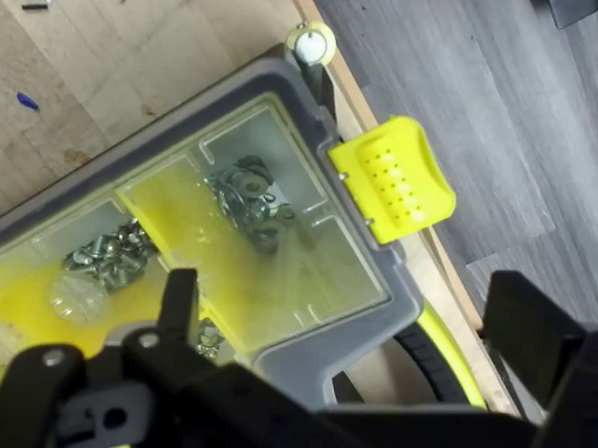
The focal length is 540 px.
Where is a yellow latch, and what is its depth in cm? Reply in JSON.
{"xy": [394, 182], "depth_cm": 21.2}
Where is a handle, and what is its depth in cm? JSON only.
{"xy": [434, 358], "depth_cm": 30.1}
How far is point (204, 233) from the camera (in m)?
0.242
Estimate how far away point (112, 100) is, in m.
0.319
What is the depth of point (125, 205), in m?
0.236
